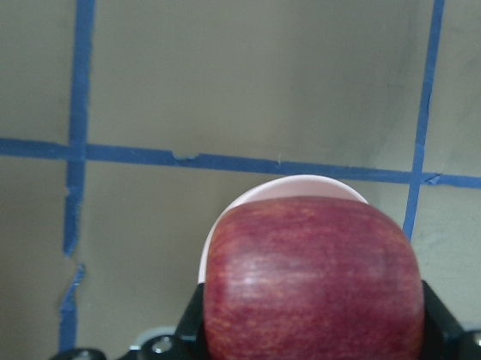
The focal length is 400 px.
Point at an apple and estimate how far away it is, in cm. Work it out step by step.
Location: (313, 299)
Opposite edges: (203, 303), (423, 303)
Size in the image = 423 − 203 = 220 px
Actual size ≈ 7.0 cm
Distance from the camera = focal length × actual size ÷ size in the image = 400 × 7.0 ÷ 220 = 12.7 cm
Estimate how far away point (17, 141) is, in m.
0.224
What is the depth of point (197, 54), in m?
0.250
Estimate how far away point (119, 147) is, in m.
0.243
